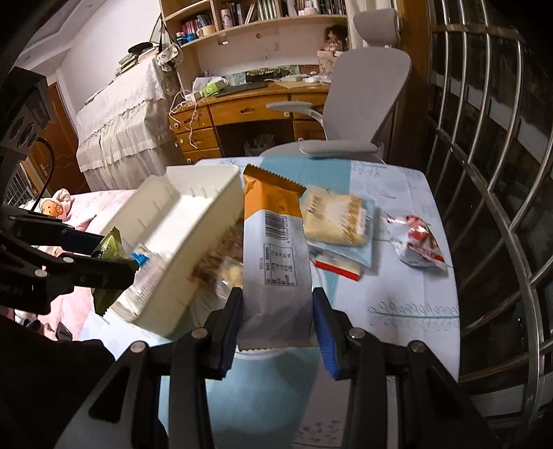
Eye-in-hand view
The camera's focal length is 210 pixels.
The red-edged white packet seen at (339,268) and the pale cake packet seen at (335,221) are 6.9 cm apart.
The picture puts the pale cake packet seen at (335,221) at a depth of 30.5 cm.
Looking at the orange-and-white packet seen at (273,249) and the red-edged white packet seen at (339,268), the camera sits closer to the orange-and-white packet.
The red-and-white crinkled wrapper seen at (418,242) has a depth from the camera of 23.7 cm.
